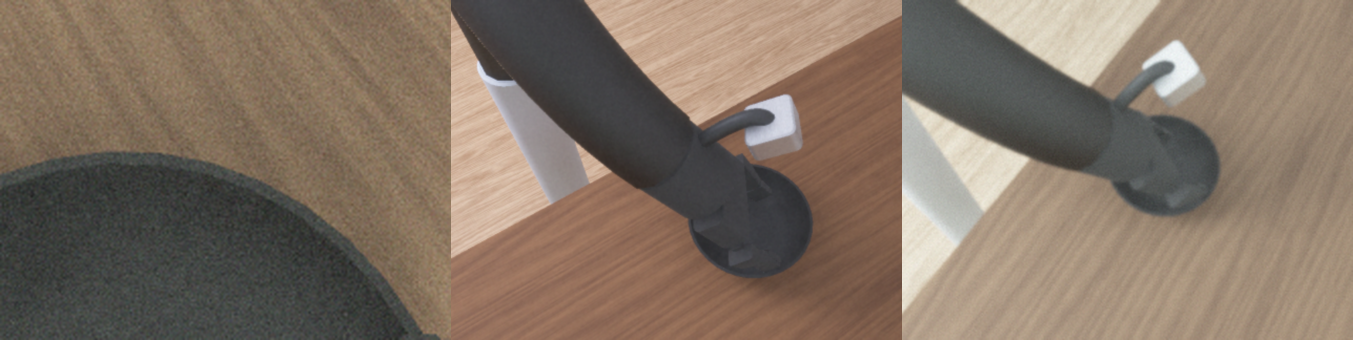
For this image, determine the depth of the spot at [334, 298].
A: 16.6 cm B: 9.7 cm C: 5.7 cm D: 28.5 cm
A
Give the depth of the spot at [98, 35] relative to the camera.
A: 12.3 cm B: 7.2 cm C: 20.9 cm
C
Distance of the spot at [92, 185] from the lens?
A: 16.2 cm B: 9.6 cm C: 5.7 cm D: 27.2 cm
A
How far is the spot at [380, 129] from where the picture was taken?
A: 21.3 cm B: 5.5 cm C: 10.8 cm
A
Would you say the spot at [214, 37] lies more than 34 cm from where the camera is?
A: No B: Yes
A
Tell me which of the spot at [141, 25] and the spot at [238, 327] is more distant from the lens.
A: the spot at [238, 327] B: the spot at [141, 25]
B
